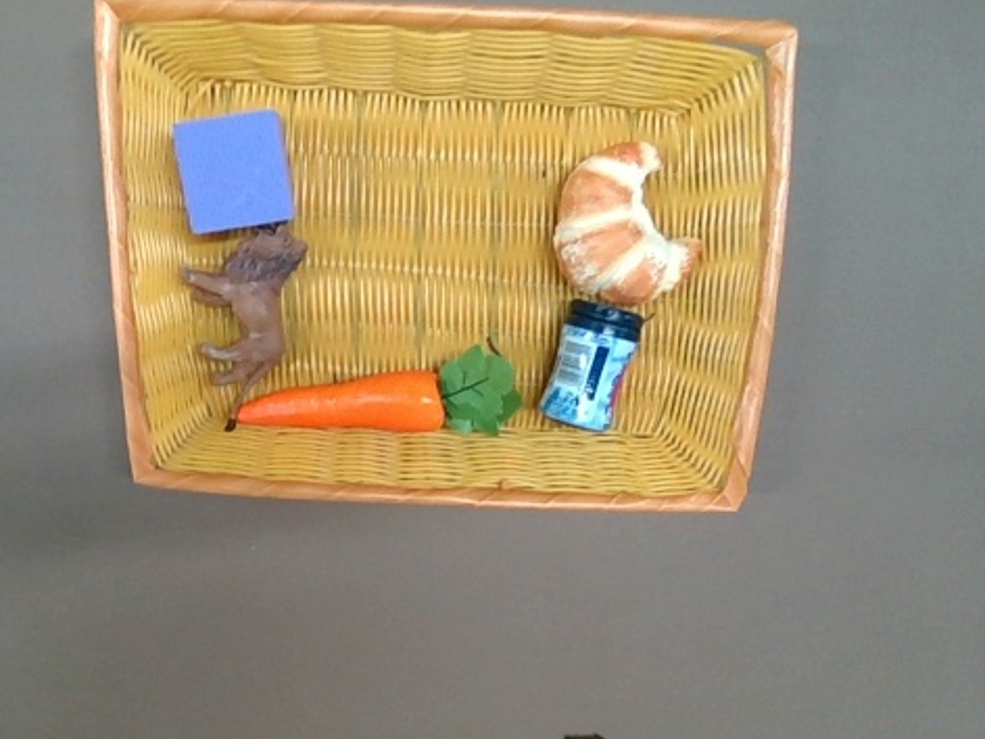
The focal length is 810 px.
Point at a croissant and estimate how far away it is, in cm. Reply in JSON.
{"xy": [612, 249], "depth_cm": 48.7}
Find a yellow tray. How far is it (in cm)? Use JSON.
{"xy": [441, 120], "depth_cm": 51.2}
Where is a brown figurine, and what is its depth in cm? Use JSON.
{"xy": [249, 280], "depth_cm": 50.9}
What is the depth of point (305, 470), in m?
0.523
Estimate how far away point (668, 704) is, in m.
0.611
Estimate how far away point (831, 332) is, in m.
0.546
